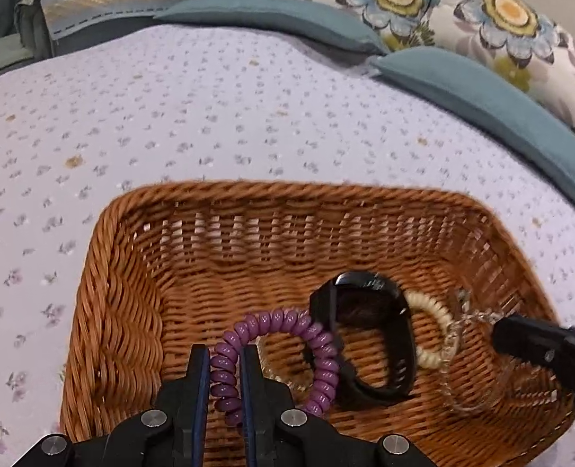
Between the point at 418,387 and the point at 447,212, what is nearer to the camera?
the point at 418,387

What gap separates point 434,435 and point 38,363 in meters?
0.239

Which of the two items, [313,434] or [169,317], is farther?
[169,317]

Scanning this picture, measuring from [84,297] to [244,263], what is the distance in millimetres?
109

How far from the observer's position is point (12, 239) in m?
0.195

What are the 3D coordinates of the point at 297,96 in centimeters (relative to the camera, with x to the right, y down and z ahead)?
(2.4, -22.7, 51.4)

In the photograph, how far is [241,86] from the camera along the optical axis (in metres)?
0.509

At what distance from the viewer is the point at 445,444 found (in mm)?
147

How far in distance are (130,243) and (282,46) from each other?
0.659 meters

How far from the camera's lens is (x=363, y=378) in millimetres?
165

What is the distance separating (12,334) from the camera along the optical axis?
0.469ft

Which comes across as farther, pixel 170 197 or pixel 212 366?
pixel 170 197

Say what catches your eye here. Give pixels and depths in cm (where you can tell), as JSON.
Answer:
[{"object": "folded blanket", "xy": [107, 6], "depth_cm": 68.6}, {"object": "purple coil hair tie", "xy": [277, 325]}, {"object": "brown wicker basket", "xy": [127, 309], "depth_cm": 14.2}, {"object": "black band", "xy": [387, 373]}, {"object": "cream bead bracelet", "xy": [428, 309]}, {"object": "clear bead bracelet", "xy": [468, 373]}]

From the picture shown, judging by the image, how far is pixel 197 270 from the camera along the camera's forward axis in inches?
7.95

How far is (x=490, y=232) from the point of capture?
0.231 meters

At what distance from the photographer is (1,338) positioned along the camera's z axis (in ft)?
0.452

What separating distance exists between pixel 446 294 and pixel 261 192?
0.159 m

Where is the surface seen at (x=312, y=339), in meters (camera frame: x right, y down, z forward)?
(0.011, 0.044, 0.134)
